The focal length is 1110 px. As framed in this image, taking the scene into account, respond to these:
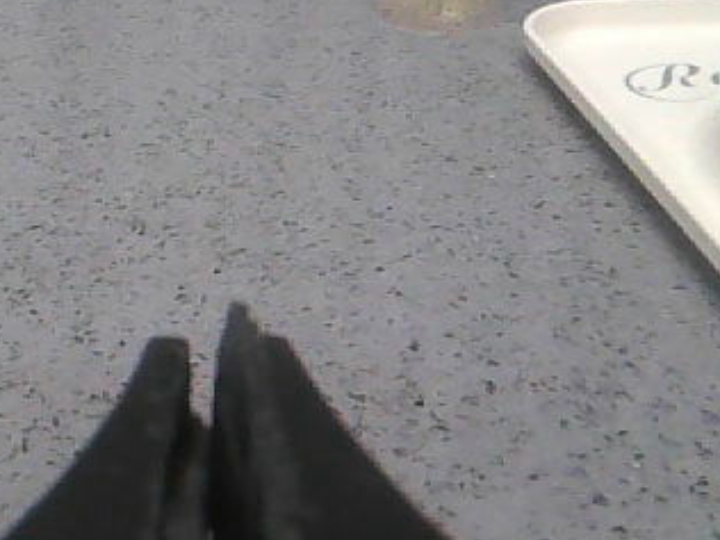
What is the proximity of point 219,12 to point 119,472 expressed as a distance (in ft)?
1.26

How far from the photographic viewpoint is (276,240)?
293mm

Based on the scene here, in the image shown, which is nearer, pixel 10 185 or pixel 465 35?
pixel 10 185

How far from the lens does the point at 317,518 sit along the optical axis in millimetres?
83

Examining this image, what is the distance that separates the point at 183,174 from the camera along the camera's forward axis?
0.32 m

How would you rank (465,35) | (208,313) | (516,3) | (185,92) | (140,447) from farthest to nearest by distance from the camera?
(516,3)
(465,35)
(185,92)
(208,313)
(140,447)

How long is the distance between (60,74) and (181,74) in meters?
0.04

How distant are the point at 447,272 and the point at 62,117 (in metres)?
0.15

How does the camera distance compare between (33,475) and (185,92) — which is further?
(185,92)

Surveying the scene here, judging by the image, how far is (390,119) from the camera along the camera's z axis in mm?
364

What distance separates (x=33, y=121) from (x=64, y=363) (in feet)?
0.44

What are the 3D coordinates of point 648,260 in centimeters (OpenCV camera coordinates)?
(7.2, -0.3, 29.4)

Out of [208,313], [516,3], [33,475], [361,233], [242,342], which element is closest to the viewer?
[242,342]

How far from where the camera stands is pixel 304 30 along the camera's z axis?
43.5 centimetres

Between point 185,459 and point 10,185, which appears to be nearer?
point 185,459

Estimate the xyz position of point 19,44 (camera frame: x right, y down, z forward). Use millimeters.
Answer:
(-130, -86, 412)

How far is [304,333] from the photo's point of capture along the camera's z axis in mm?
258

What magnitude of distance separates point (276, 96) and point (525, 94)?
8.4cm

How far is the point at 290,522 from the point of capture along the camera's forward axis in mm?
83

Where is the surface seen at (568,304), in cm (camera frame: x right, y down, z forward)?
(4.9, 0.8, 27.5)

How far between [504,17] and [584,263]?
0.19 meters

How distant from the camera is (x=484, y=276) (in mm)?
283

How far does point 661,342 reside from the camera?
0.866 ft
